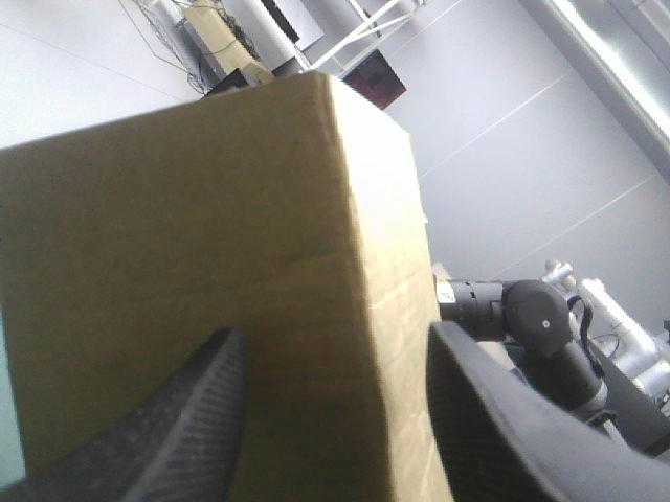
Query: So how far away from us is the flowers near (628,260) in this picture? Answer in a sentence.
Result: I can't see the flowers here.
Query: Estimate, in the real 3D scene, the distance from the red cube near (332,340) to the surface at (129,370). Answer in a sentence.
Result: I don't see a red cube.
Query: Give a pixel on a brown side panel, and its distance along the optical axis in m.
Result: (209,240), 0.120 metres
